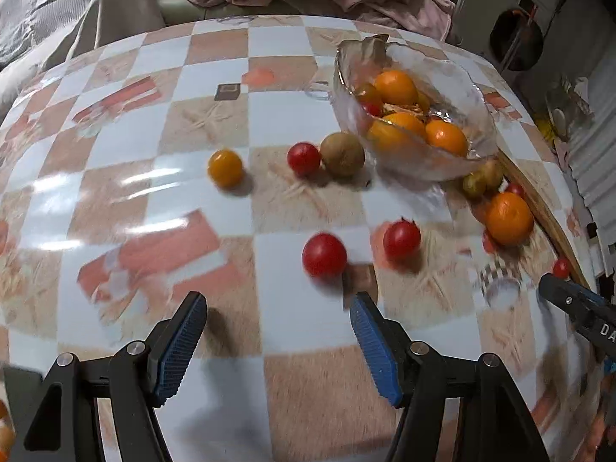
<question>Can I get the width of the red tomato at (323, 256) (inches)?</question>
<answer>0.8 in.</answer>
